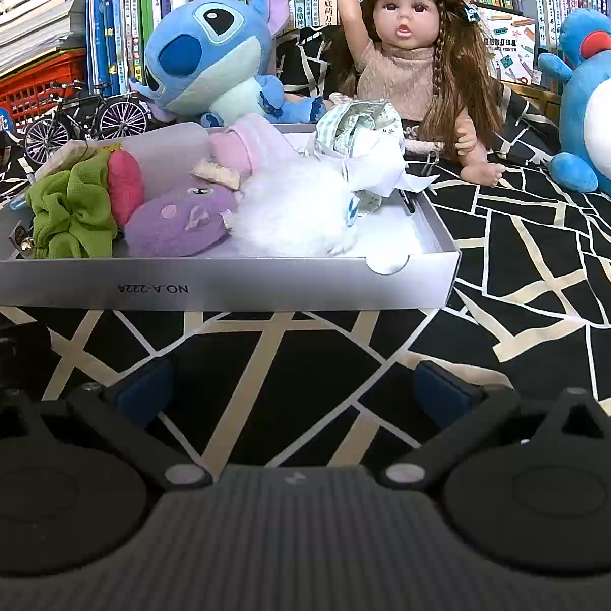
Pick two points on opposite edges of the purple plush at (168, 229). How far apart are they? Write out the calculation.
Physical span ≈ 7.0 cm
Edges: (128, 251), (235, 193)
Apparent span = sqrt((235 - 128)^2 + (251 - 193)^2) = 122 px
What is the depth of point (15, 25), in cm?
32.5
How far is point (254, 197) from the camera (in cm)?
20.9
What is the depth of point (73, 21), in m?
0.35
